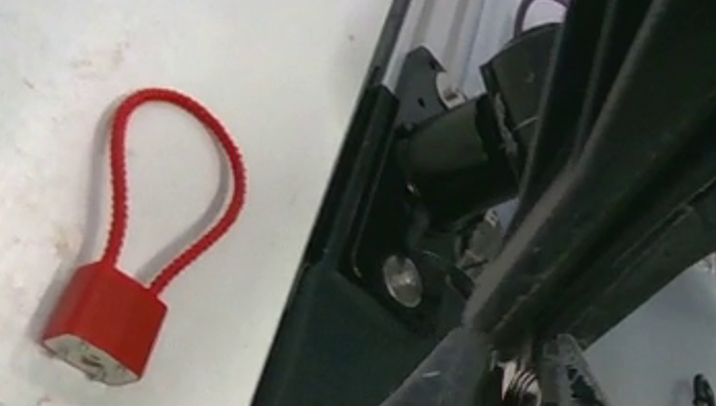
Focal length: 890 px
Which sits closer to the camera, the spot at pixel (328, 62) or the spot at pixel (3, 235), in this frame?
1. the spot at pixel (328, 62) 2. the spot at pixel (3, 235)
2
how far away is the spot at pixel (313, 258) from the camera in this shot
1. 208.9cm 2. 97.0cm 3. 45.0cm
3
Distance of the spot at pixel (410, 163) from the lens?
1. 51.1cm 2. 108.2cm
1
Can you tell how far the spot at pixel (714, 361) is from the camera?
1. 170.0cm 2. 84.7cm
2
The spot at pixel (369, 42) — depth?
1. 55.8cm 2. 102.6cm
1
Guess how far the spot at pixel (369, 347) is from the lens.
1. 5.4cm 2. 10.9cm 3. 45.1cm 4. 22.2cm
3
